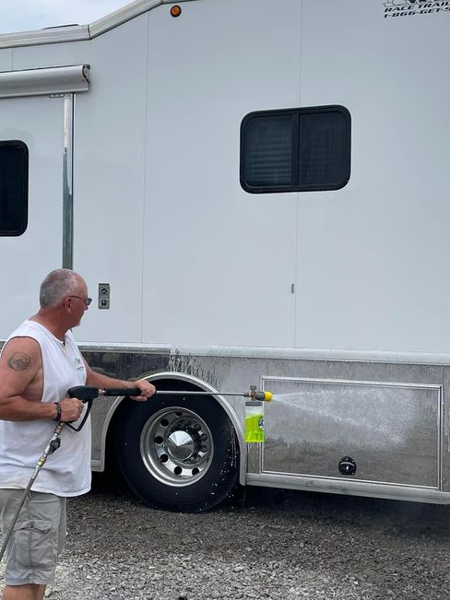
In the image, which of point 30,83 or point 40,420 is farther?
point 30,83

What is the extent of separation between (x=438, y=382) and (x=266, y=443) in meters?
1.13

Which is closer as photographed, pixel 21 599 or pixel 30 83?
pixel 21 599

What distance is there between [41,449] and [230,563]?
1.91 meters

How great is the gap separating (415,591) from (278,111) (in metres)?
2.95

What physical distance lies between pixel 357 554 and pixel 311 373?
1100mm

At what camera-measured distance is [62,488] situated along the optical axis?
321cm

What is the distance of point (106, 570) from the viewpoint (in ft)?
14.8

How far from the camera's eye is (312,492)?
609 cm

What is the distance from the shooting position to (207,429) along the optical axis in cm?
546

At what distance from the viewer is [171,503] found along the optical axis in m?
5.53

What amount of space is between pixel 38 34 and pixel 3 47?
272 mm

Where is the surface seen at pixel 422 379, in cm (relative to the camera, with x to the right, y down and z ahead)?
(117, 47, 496)

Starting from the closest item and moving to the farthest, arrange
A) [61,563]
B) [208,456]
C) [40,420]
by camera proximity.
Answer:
[40,420] < [61,563] < [208,456]

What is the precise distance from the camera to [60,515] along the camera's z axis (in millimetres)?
3239

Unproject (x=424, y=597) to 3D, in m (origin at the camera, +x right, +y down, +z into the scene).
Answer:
(1.01, 1.52, 4.25)

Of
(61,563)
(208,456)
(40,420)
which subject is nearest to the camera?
(40,420)

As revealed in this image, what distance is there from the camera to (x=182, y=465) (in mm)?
5569

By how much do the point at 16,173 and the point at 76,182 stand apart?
1.58 ft

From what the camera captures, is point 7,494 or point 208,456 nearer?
point 7,494

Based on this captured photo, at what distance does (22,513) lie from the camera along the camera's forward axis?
3136 mm

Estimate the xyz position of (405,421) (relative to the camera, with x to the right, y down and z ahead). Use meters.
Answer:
(1.07, 0.72, 4.97)

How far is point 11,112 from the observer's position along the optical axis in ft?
19.0
